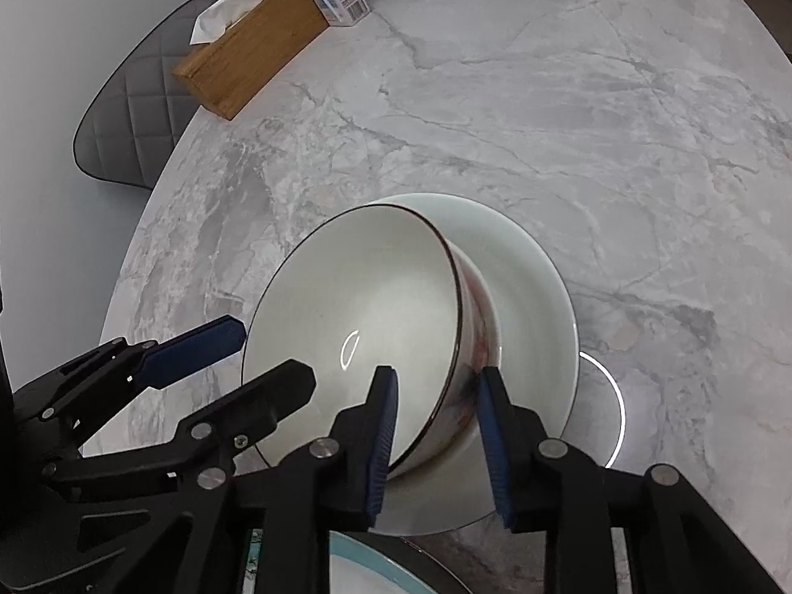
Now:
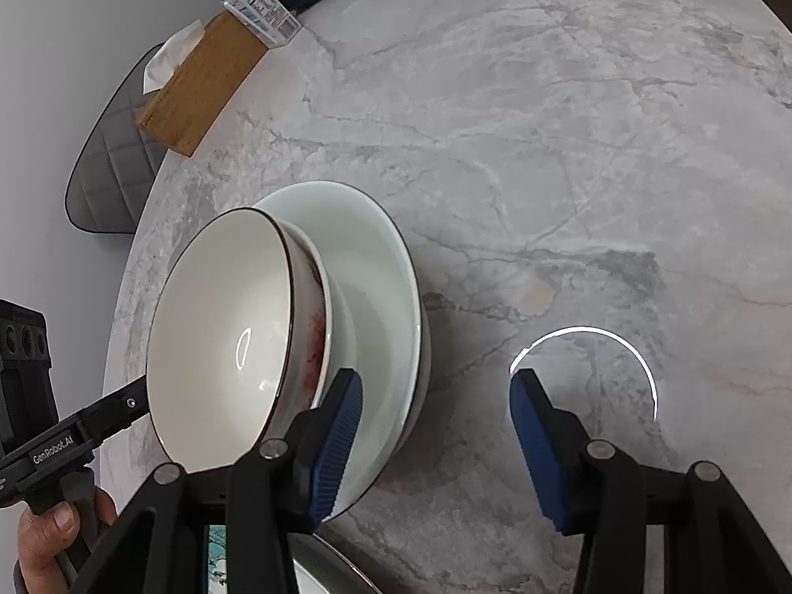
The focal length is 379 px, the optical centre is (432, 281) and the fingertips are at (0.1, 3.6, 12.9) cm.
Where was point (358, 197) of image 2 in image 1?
[496, 218]
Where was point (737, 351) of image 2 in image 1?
[763, 397]
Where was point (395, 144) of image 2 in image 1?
[492, 164]
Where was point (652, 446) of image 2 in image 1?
[696, 463]
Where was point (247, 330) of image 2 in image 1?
[355, 332]
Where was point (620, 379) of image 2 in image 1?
[680, 409]
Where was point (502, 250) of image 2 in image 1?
[599, 290]
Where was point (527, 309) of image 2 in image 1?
[615, 344]
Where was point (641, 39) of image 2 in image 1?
[718, 119]
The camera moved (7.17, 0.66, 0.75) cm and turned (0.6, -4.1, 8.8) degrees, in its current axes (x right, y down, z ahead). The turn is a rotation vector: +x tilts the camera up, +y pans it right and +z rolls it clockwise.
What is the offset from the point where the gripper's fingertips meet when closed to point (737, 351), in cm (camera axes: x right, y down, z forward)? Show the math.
Same point in image 1: (763, 397)
Lens distortion: too large to triangulate
Depth ≈ 11.9 cm
Right of the camera ≈ 12.8 cm
Down from the camera ≈ 2.9 cm
From the fingertips = (right, down, depth) − fingertips = (12.8, 2.9, 11.9) − (0.1, 3.6, 12.9) = (12.7, -0.7, -1.0) cm
Between the fingers? no
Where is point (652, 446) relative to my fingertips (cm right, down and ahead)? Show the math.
Same point in image 1: (696, 463)
Lens distortion: too large to triangulate
Depth ≈ 12.4 cm
Right of the camera ≈ 9.0 cm
Down from the camera ≈ 6.7 cm
From the fingertips = (right, down, depth) − fingertips = (9.0, 6.7, 12.4) − (0.1, 3.6, 12.9) = (8.9, 3.1, -0.5) cm
Between the fingers? no
